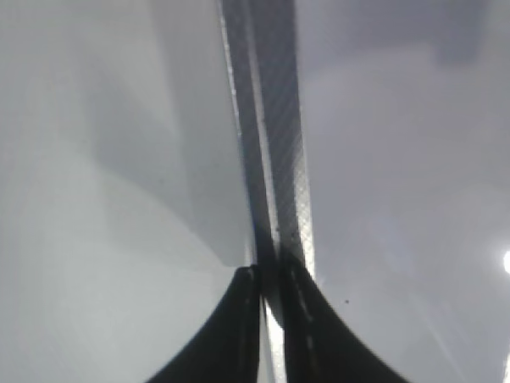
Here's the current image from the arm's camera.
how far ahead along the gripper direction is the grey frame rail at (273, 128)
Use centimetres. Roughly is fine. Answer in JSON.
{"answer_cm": 2}
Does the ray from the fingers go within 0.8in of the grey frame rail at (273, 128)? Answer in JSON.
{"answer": false}
